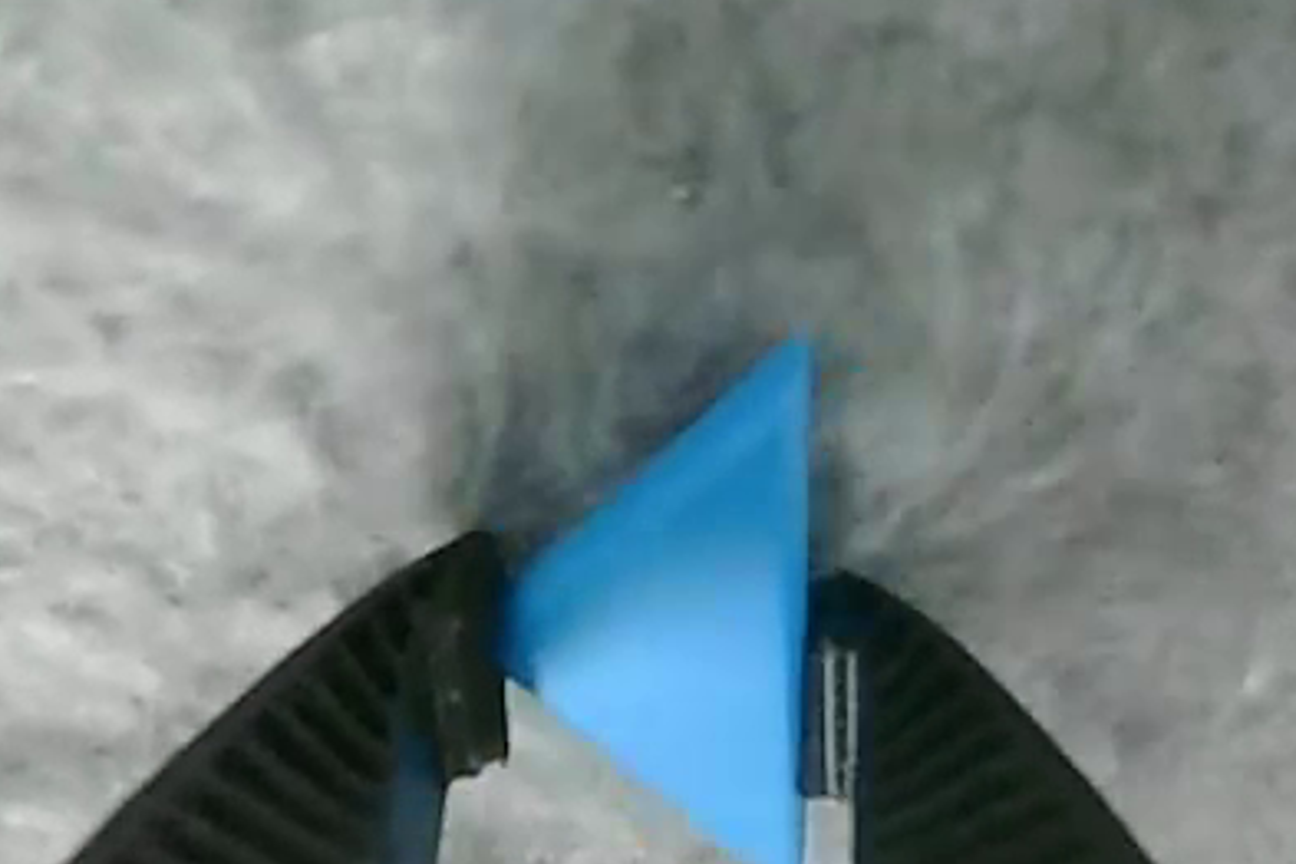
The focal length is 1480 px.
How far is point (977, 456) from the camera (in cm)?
11.3
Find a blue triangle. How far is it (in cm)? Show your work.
Location: (690, 575)
Edge pixels: (507, 611), (807, 618)
Size in pixels = √((807 - 507)² + (618 - 611)²) = 300 px
Real size ≈ 2.3 cm
Depth = focal length · real size / size in pixels = 1480 · 2.3 / 300 = 11.3 cm
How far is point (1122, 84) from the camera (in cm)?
9.7
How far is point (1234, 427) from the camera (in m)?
0.111
